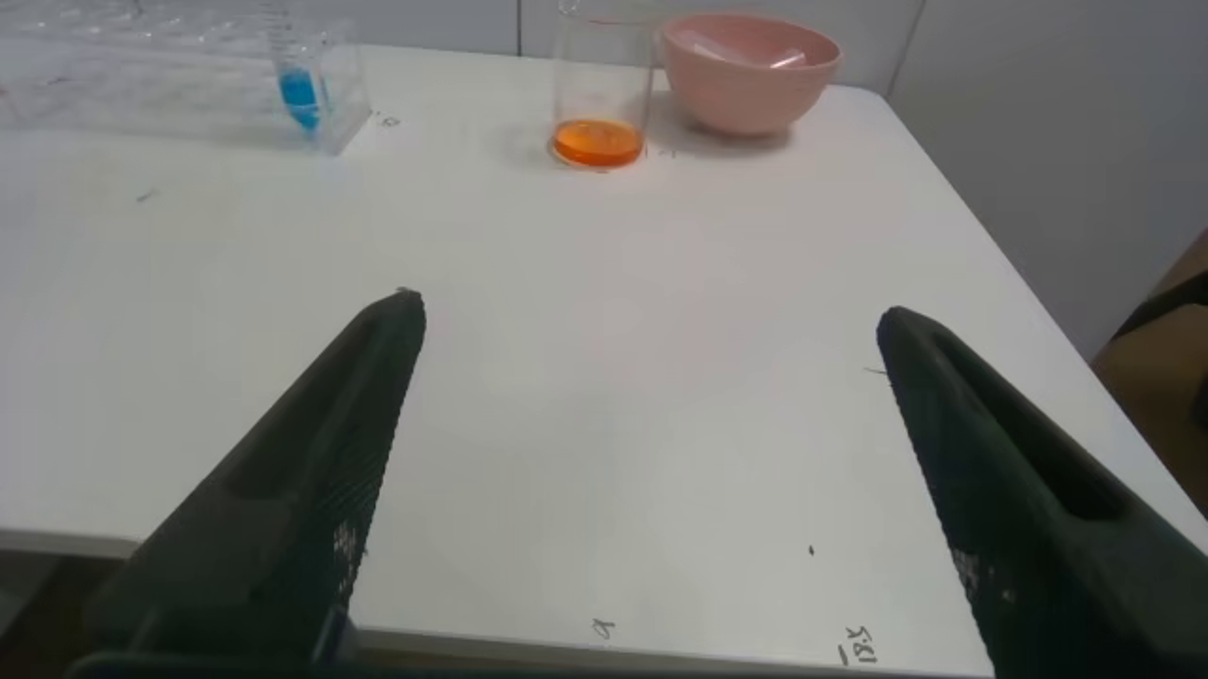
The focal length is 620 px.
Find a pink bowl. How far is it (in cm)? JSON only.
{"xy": [744, 97], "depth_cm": 47.1}
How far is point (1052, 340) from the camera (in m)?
0.354
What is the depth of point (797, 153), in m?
0.518
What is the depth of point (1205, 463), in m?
1.261
